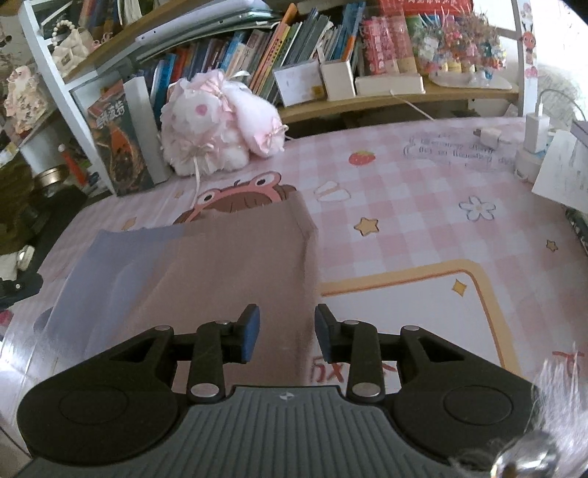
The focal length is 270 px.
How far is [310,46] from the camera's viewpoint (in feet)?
1.336

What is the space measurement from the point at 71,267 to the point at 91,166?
13.50 inches

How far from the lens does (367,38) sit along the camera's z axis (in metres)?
0.362

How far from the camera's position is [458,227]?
22.7 centimetres

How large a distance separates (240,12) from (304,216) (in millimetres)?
356

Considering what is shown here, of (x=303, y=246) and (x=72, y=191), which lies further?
(x=72, y=191)

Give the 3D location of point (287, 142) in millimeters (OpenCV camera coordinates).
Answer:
(5, -180, 459)

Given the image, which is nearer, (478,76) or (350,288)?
(350,288)

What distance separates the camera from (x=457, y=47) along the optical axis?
0.317 meters

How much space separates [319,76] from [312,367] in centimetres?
47.5

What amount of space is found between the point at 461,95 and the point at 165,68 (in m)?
0.585

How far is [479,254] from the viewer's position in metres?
0.200

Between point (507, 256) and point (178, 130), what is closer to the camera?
point (507, 256)

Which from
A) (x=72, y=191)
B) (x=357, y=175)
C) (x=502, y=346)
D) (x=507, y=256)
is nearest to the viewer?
(x=502, y=346)

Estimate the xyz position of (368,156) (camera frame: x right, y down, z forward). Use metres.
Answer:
(0.117, -0.123, 0.356)

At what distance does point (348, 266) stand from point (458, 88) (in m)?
0.431

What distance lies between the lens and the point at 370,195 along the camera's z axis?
296 mm

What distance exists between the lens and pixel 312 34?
39.1 centimetres

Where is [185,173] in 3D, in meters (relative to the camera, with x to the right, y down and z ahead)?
(-0.178, -0.129, 0.463)

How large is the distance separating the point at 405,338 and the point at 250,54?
549mm

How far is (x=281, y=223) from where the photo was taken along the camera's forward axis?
28.4 centimetres

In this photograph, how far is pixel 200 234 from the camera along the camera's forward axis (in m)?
0.311

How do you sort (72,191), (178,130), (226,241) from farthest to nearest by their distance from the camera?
(72,191) → (178,130) → (226,241)
